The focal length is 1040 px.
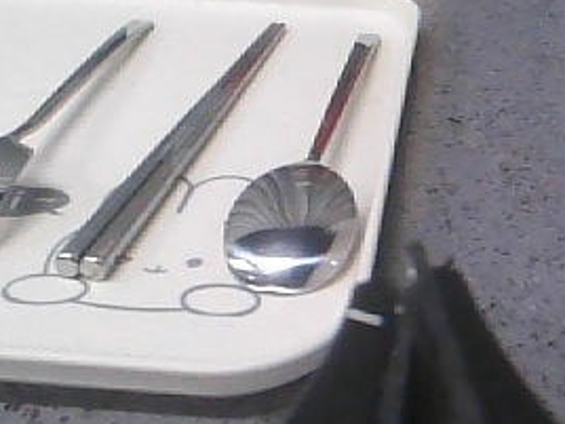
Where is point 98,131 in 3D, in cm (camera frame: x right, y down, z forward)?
(-6.3, -2.8, 36.6)

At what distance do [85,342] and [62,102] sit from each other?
13.5 centimetres

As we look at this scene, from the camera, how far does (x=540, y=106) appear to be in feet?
1.24

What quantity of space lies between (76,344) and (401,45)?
0.21m

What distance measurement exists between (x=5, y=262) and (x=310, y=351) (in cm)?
10.1

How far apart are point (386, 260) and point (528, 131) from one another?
0.313 ft

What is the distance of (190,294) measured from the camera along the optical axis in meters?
0.28

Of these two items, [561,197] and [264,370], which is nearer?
[264,370]

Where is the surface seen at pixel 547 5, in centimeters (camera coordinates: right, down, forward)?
(12.5, -9.7, 47.4)

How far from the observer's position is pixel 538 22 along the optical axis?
17.90 inches

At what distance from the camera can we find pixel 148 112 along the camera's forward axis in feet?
1.24

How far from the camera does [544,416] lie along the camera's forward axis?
0.09 meters

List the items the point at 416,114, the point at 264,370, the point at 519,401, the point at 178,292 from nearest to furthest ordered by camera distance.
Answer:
the point at 519,401 → the point at 264,370 → the point at 178,292 → the point at 416,114

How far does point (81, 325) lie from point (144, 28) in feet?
0.65

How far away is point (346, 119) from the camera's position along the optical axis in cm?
36.8

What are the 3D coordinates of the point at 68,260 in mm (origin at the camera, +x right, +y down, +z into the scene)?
(-57, 12, 292)

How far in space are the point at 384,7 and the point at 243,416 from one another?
9.79 inches

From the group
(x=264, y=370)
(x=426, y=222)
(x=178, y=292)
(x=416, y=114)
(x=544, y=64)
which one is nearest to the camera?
(x=264, y=370)

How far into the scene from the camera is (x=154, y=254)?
300mm

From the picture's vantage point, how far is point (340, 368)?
0.309ft

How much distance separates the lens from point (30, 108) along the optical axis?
0.38 meters

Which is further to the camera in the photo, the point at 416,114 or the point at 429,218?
the point at 416,114

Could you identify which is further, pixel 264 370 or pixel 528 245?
pixel 528 245
